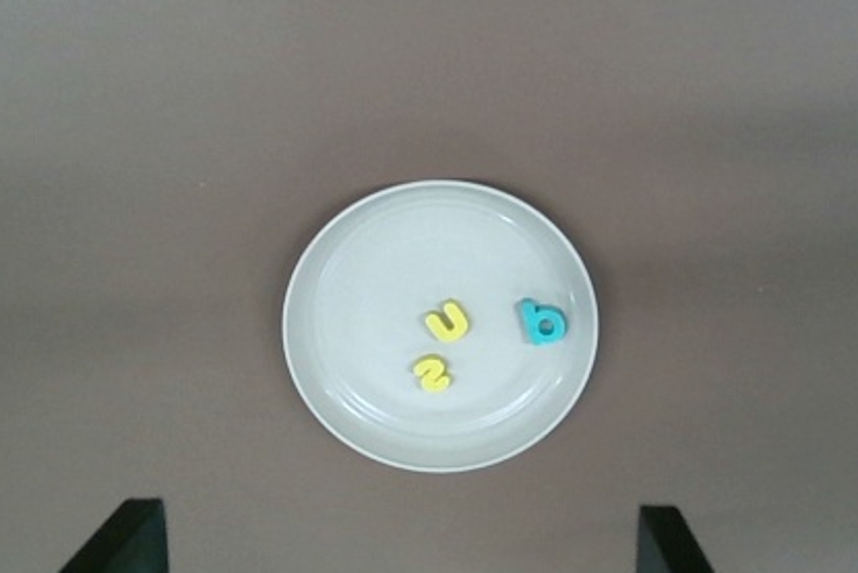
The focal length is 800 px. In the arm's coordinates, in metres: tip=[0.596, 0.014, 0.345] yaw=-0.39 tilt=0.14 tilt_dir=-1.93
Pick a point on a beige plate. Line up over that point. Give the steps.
Beige plate: at (356, 375)
Where the gripper would land: (435, 188)
Error right in the image ≈ -0.056 m
Error up in the image ≈ -0.128 m
Image right, in the arm's axes = (cos(yaw), sin(yaw)) = (cos(-0.39), sin(-0.39)) = (0.925, -0.380)
Image up, in the arm's axes = (-sin(yaw), cos(yaw)) = (0.380, 0.925)
Move = error right × image right + error up × image up = -0.056 × (0.925, -0.380) + (-0.128) × (0.380, 0.925) = (-0.100, -0.097) m
New position = tip + move = (0.596, 0.014) + (-0.100, -0.097) = (0.496, -0.083) m
Distance to move = √((-0.100)² + (-0.097)²) = 0.139 m
Lined up to begin with (within 0.02 m)? 0.139 ≥ 0.02, so no
